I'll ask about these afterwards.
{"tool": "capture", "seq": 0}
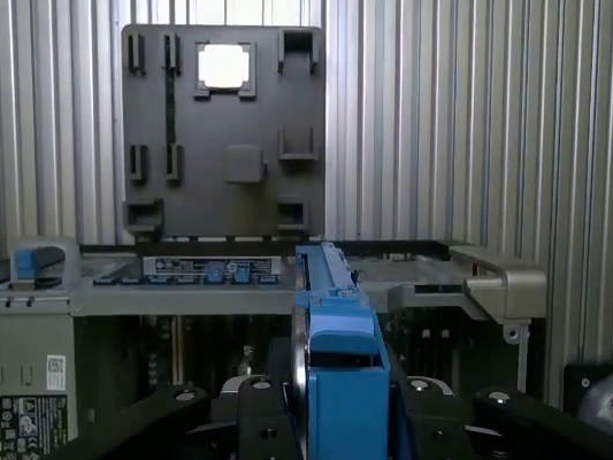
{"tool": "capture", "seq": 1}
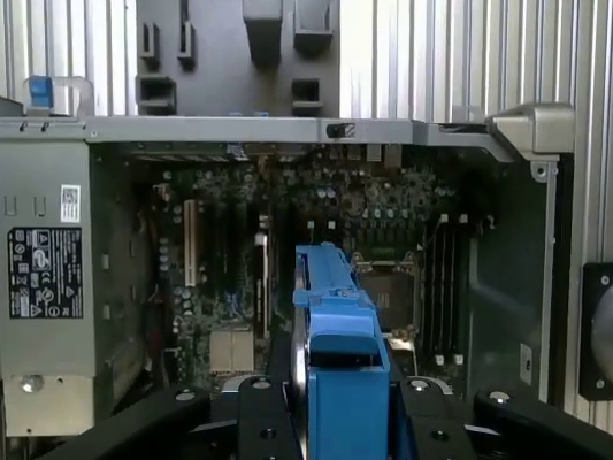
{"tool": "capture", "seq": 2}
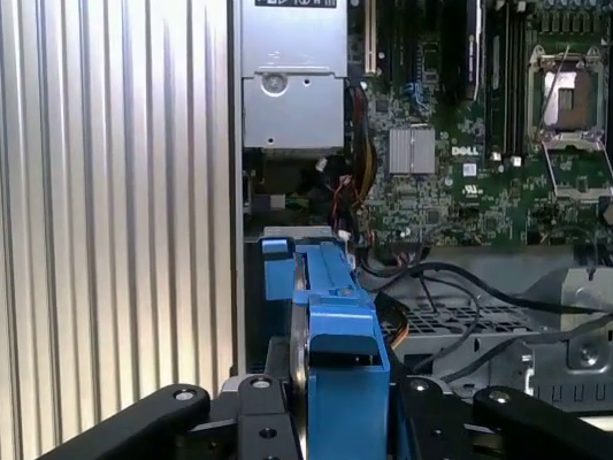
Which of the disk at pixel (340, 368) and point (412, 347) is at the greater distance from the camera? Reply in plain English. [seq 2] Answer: It's point (412, 347).
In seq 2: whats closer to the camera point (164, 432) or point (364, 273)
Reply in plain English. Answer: Point (164, 432) is closest.
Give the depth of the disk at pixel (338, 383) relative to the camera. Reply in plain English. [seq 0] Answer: The disk at pixel (338, 383) sits about 11.5cm away.
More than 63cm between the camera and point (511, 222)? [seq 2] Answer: no
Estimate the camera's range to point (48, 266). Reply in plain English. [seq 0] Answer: Depth: 36.1cm.
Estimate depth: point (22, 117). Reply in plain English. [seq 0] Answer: 45.6cm, roughly.
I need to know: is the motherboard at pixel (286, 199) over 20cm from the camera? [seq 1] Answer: yes
